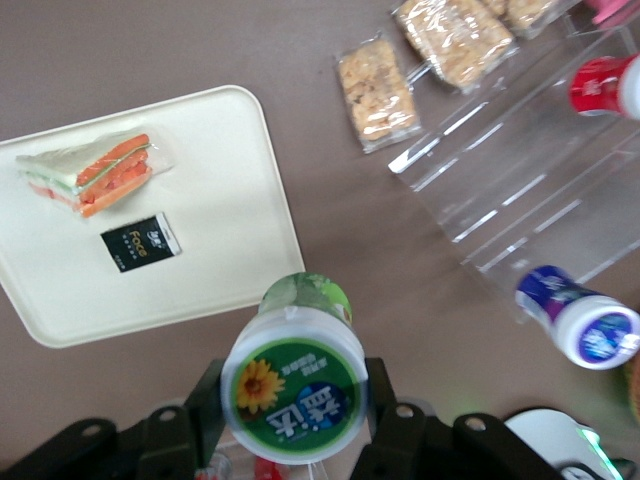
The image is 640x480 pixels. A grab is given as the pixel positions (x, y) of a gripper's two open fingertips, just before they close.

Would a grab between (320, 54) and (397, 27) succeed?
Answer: No

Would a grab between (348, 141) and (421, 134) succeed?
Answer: Yes

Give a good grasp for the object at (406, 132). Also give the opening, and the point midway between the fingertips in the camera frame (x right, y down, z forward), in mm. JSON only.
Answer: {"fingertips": [[337, 106], [413, 80]], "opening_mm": 86, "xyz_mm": [55, -158, 413]}

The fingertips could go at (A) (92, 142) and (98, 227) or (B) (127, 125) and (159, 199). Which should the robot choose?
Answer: A

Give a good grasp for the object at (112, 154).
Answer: [[53, 146], [90, 221]]

